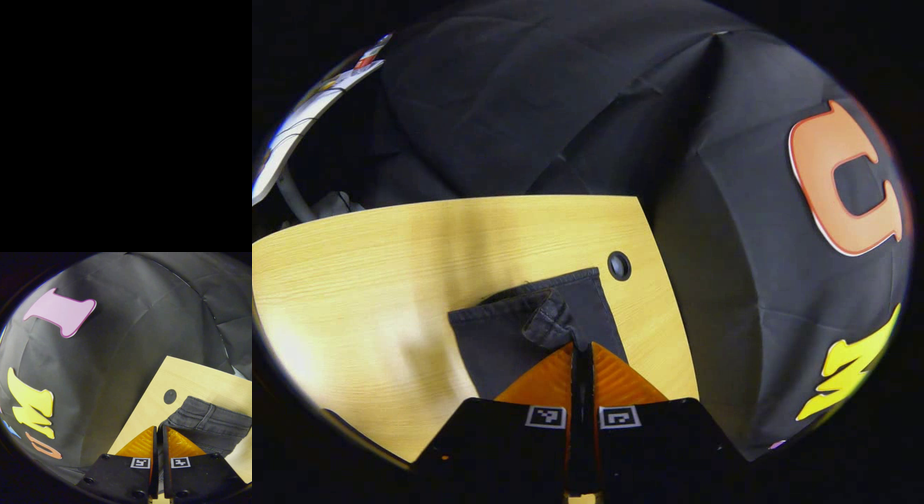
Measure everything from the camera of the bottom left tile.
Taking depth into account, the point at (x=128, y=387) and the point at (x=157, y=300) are 425 millimeters apart.
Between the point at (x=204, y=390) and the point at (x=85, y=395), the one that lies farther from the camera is the point at (x=85, y=395).
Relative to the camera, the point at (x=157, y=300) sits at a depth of 349 millimeters.
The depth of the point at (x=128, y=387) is 465 millimeters.
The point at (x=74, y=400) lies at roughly 397 millimeters from the camera.
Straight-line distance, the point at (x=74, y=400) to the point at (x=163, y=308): 533 millimeters.
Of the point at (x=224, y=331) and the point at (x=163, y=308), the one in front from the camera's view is the point at (x=163, y=308).
